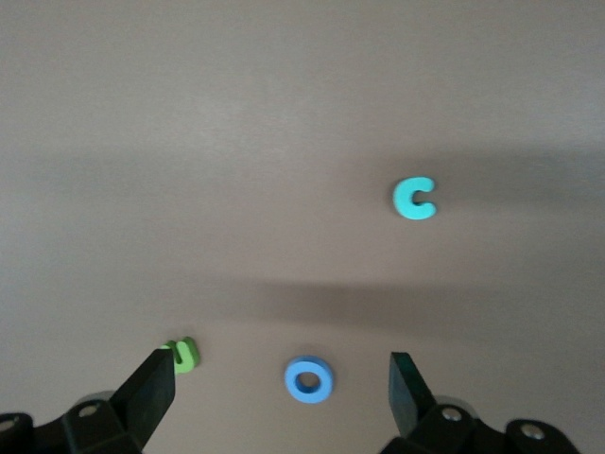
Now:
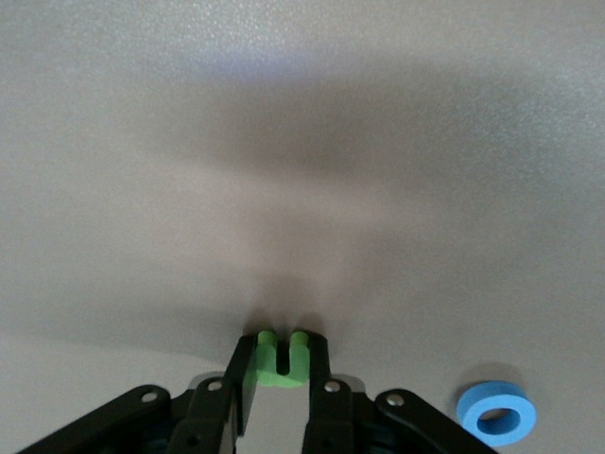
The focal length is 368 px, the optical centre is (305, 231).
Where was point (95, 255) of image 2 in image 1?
[77, 308]
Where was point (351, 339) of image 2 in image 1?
[208, 337]
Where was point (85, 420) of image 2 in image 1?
on the gripper
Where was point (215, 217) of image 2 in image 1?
[123, 277]
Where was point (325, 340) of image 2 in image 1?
[193, 339]
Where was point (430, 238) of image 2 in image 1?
[225, 270]
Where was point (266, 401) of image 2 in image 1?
[178, 387]
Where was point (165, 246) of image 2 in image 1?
[106, 297]
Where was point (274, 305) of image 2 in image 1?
[163, 322]
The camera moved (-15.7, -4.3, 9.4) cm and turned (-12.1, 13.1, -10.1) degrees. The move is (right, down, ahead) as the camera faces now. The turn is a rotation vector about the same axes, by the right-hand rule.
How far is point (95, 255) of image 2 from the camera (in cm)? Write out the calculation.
Match in image 1: (77, 308)
Lens distortion: small
Corrected for the turn = (77, 308) rotated by (12.1, -13.1, 10.1) degrees = (-63, 180)
Parallax in x = -63 − 95 = -158 px
Pixels from centre = -63 − 305 = -368 px
Depth = (focal length × move right − pixels from centre × move ahead) ÷ parallax = (368 × (-15.7) − (-368) × 9.4) ÷ (-158) = (-5777.6 − (-3459.2)) ÷ (-158) = -2318.4 ÷ (-158) = 14.7 cm
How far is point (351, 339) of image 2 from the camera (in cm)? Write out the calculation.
Match in image 1: (208, 337)
Lens distortion: small
Corrected for the turn = (208, 337) rotated by (12.1, -13.1, 10.1) degrees = (104, 235)
Parallax in x = 104 − 351 = -247 px
Pixels from centre = 104 − 305 = -201 px
Depth = (focal length × move right − pixels from centre × move ahead) ÷ parallax = (368 × (-15.7) − (-201) × 9.4) ÷ (-247) = (-5777.6 − (-1889.4)) ÷ (-247) = -3888.2 ÷ (-247) = 15.7 cm
